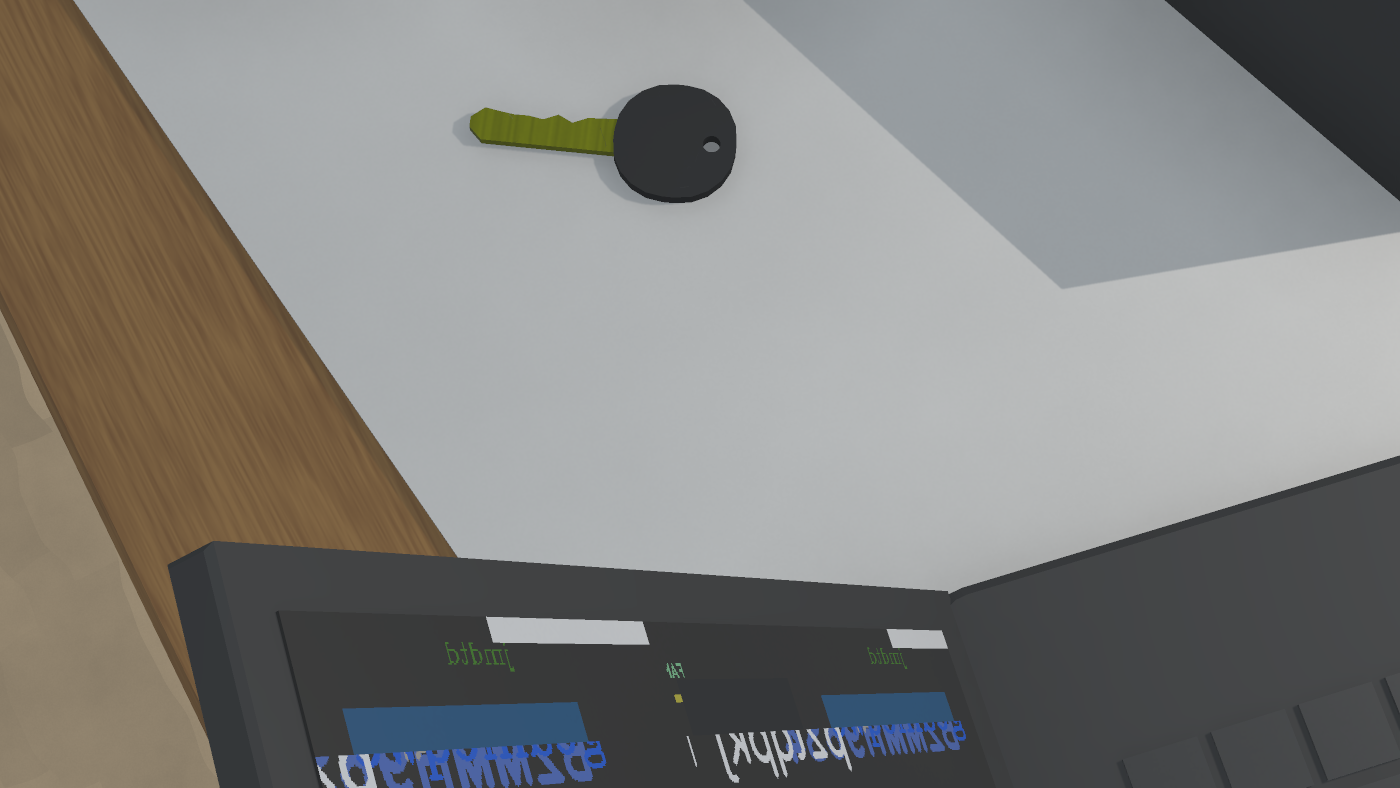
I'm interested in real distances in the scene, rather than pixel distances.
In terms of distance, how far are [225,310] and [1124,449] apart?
0.200 metres

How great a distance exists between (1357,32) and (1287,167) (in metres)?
0.044

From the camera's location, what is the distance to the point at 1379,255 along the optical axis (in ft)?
1.566

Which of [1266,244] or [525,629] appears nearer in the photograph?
[525,629]

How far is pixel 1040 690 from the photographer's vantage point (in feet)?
1.427

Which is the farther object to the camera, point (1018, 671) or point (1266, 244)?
point (1266, 244)

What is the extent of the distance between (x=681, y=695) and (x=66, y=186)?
0.225 meters

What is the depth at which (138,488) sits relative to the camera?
462 mm

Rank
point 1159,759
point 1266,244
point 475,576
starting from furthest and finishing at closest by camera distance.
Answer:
point 1266,244 > point 1159,759 > point 475,576

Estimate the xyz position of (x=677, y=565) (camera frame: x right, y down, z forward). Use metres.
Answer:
(-0.005, 0.036, 0.455)

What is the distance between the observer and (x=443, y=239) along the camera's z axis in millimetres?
477

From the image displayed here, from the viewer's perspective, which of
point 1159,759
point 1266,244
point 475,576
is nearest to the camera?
point 475,576

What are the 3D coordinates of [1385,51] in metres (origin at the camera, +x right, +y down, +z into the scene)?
(0.143, -0.071, 0.445)

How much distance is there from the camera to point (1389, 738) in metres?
0.431

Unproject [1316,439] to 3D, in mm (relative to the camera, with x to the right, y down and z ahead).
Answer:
(134, 10, 464)

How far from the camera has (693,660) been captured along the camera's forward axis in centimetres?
34.3

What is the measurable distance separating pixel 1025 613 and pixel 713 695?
116mm

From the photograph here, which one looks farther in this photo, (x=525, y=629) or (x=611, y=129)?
(x=611, y=129)

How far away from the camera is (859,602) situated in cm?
40.4

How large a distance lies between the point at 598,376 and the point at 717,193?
0.166ft

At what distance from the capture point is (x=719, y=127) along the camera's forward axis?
482mm

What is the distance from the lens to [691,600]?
1.152 ft

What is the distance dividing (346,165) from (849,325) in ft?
0.391
